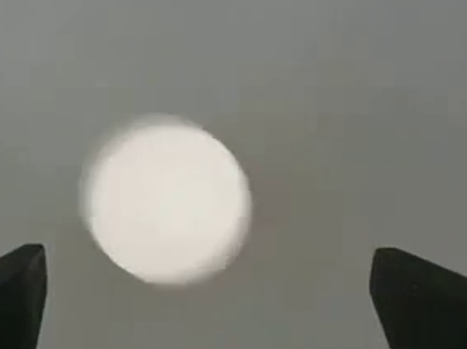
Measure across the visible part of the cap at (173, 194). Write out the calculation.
Physical span ≈ 4.5 cm
Edges: (110, 258), (223, 145)
Span in pixels = √((223 - 110)² + (258 - 145)²) = 160 px
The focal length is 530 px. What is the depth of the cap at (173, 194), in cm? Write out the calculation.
Depth = focal length · physical span / span in pixels = 530 · 4.5 / 160 = 14.9 cm
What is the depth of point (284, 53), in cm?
21.8
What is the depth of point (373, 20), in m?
0.221
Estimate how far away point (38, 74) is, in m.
0.207
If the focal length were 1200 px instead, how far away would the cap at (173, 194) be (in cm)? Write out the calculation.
Depth = focal length · physical span / span in pixels = 1200 · 4.5 / 160 = 33.8 cm
